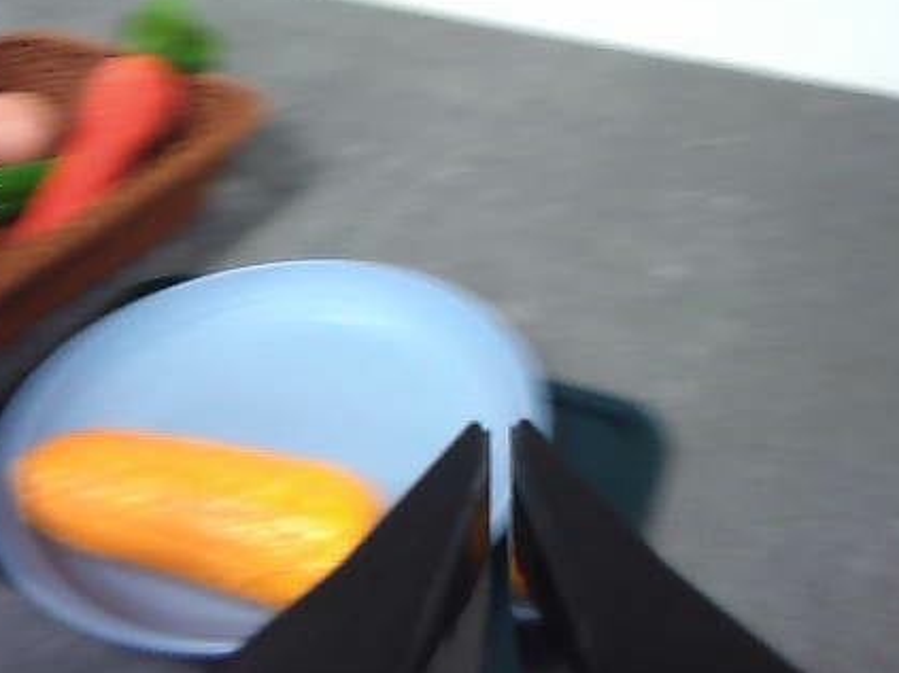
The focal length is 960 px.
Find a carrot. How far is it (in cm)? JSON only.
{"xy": [134, 94], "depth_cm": 50.8}
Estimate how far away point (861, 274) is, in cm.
51.6
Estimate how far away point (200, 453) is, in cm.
32.9
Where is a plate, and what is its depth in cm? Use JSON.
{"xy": [358, 366], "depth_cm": 42.8}
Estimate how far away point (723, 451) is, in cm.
40.5
